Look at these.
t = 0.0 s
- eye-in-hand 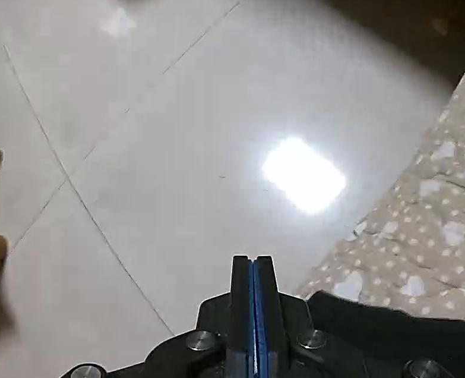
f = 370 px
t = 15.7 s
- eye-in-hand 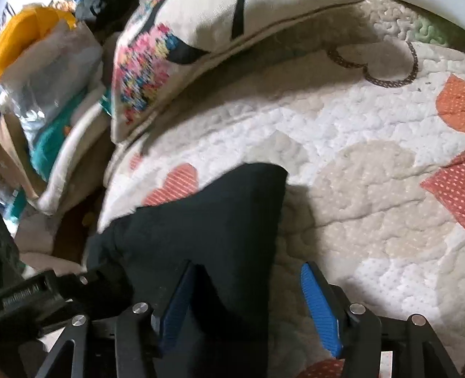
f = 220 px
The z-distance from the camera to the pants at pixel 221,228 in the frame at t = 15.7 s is 12.6 cm.
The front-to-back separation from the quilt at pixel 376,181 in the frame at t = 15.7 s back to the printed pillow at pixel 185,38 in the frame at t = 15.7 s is 5.3 cm.
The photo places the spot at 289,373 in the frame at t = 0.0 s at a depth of 7.3 cm.
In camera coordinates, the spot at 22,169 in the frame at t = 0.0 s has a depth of 73.4 cm.
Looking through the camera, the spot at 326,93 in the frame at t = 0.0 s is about 53.0 cm away.
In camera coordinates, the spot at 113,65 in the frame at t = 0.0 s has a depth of 72.3 cm.
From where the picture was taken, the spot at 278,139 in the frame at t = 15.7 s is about 21.3 cm away.
